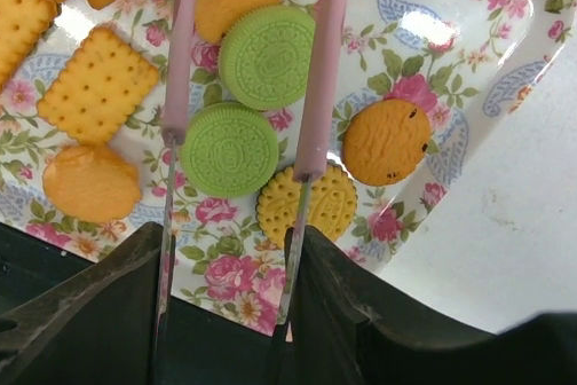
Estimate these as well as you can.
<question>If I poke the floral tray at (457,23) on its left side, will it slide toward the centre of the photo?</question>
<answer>no</answer>
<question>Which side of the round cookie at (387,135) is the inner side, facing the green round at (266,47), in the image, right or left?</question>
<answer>left</answer>
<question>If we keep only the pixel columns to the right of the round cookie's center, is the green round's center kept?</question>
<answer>no</answer>
